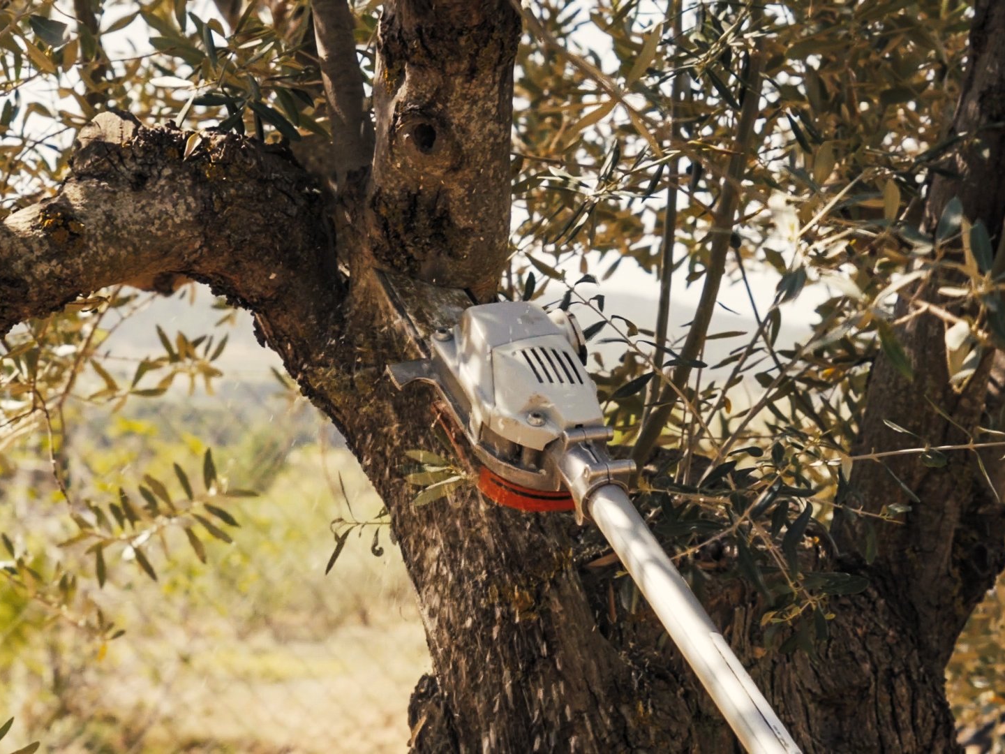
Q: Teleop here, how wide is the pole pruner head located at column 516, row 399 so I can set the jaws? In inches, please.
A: roughly 4 inches
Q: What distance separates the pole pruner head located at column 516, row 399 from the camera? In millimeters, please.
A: roughly 1119 millimeters
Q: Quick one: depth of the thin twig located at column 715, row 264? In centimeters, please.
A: roughly 149 centimeters
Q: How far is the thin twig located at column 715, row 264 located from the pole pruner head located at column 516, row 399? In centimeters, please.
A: roughly 44 centimeters
